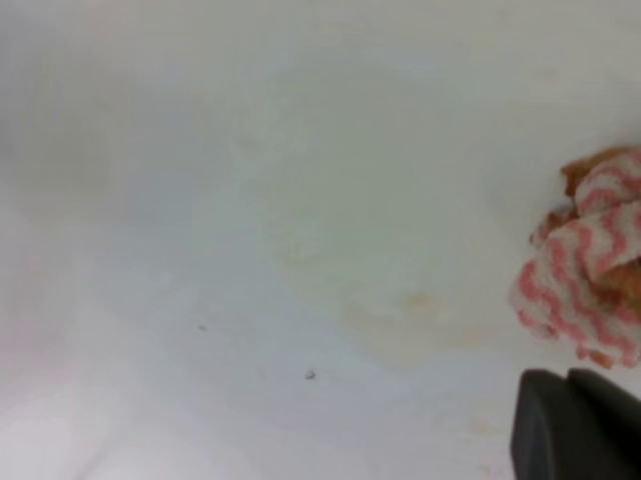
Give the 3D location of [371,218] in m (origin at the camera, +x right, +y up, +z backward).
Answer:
(0.039, 0.025, -0.384)

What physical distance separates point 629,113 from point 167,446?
0.36 meters

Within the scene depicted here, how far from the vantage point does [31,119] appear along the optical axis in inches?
17.64

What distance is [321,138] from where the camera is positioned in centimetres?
39.3

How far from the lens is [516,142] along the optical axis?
368mm

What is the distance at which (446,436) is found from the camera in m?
0.37

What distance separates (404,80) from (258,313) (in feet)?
0.57

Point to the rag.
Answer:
(592, 300)

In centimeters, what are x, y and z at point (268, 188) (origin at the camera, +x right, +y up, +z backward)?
(-2.7, 4.6, -40.0)

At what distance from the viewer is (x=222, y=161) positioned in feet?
1.34

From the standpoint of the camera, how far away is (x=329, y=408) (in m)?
0.39

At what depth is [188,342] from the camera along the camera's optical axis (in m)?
0.41

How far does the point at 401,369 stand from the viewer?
1.240ft

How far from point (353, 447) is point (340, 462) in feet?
0.04

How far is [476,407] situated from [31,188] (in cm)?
34.2
